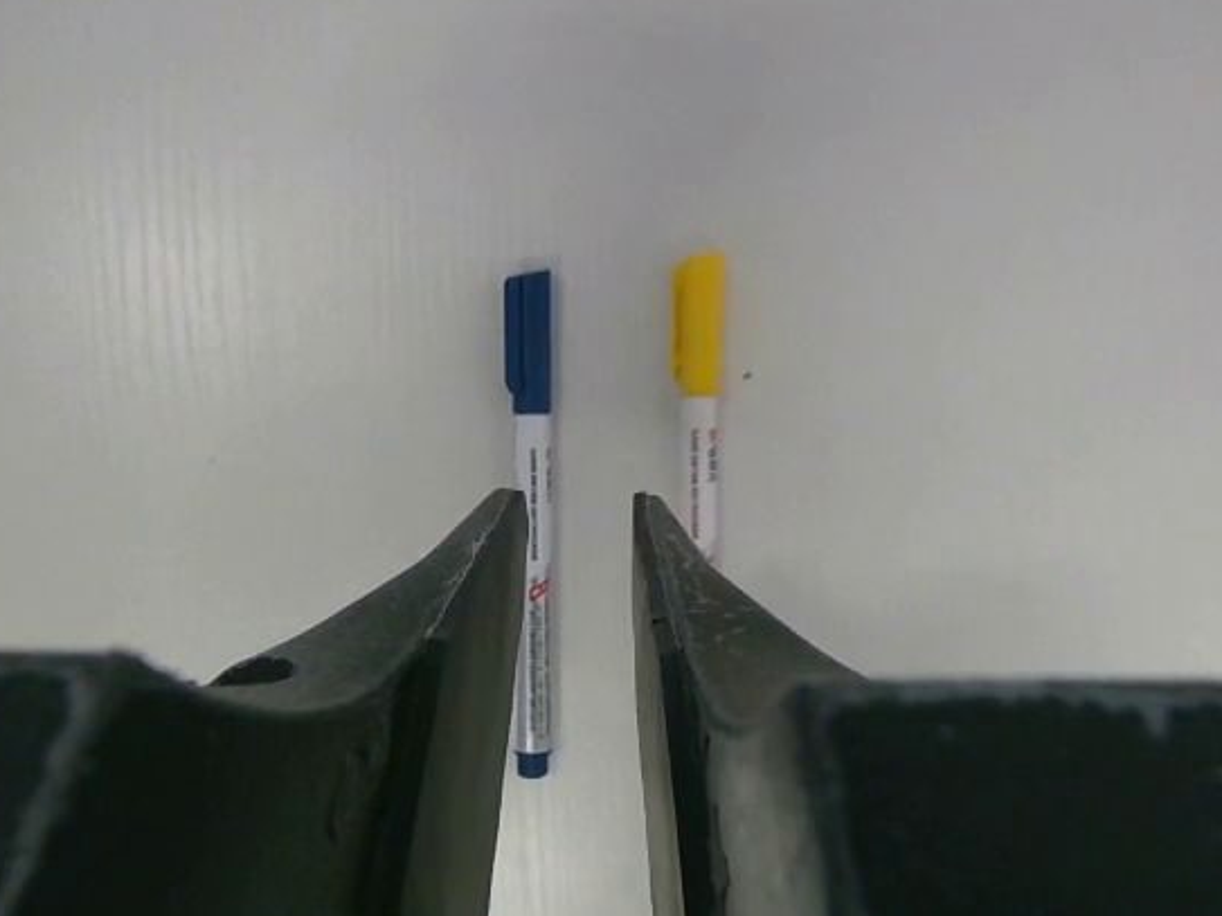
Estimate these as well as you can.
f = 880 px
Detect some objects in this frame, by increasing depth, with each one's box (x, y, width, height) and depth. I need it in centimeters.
- blue capped marker: [504, 270, 50, 509]; 24.3 cm
- yellow capped marker: [671, 252, 54, 311]; 25.0 cm

